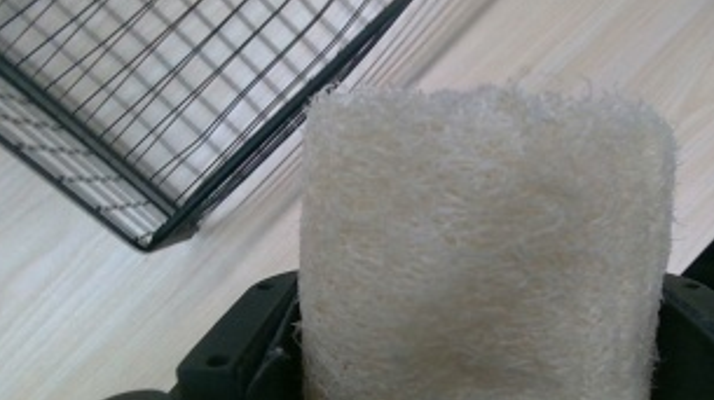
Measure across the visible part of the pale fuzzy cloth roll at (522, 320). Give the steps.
Actual span: about 5.4 cm
Opposite edges: (305, 320), (654, 320)
Apparent span = 654 - 305 = 349 px
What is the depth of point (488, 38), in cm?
25.5
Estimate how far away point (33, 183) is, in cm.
21.4
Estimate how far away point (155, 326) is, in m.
0.235
